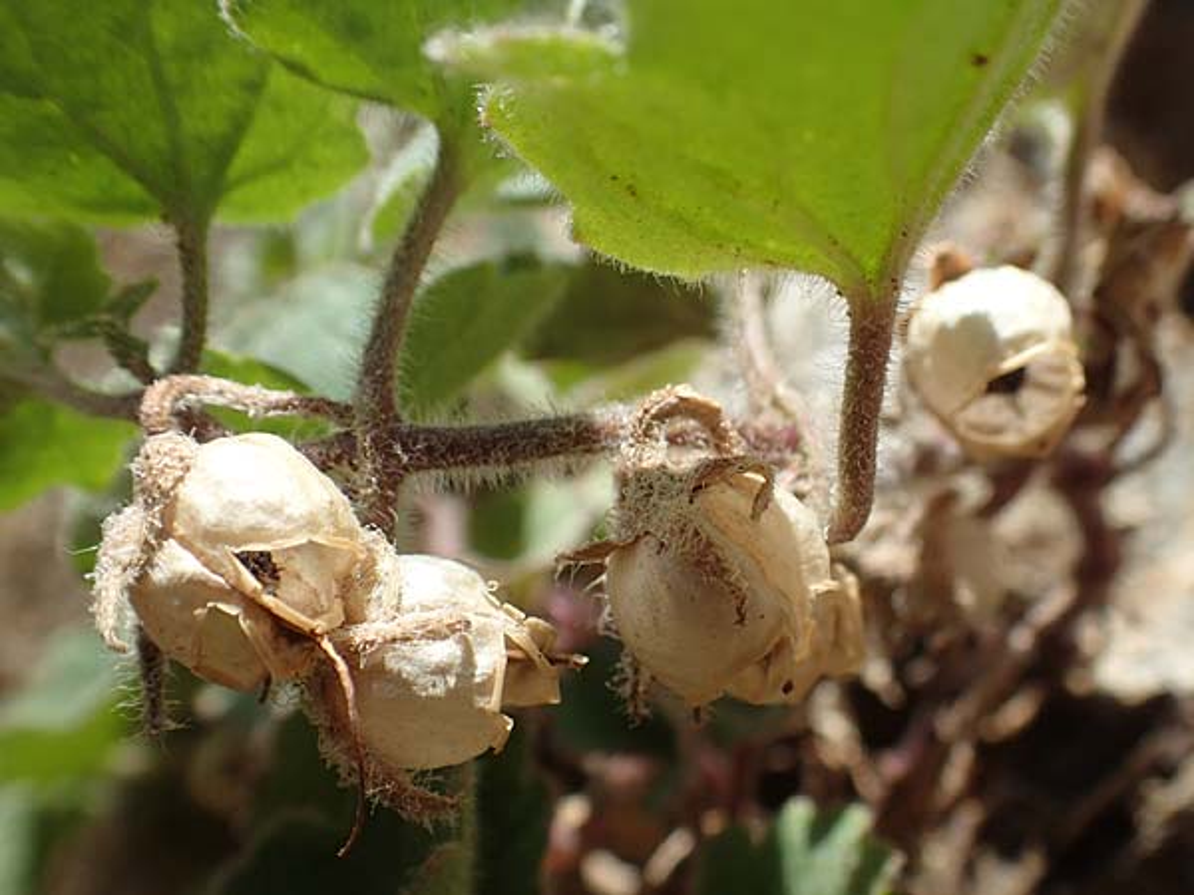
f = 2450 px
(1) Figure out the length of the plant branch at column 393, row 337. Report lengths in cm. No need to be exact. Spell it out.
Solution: One centimetre.
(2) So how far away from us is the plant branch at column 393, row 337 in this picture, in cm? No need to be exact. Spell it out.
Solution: Six centimetres.
